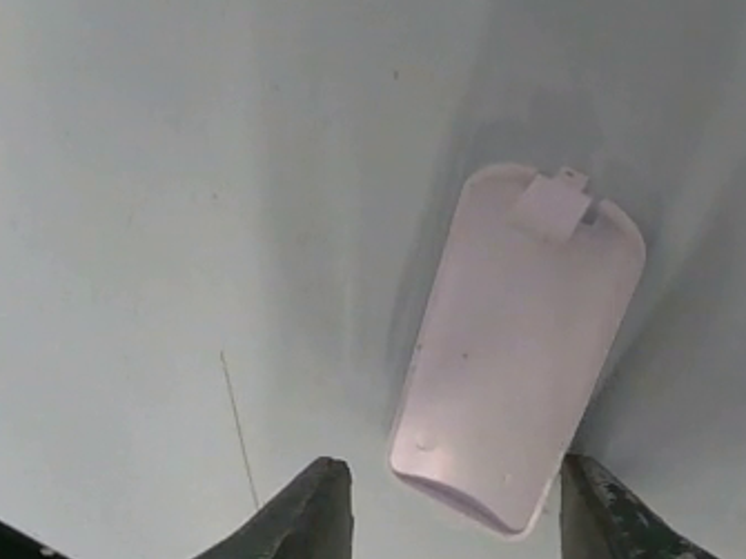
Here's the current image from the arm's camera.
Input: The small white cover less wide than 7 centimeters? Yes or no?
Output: yes
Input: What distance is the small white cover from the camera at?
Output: Maybe 13.5 centimeters.
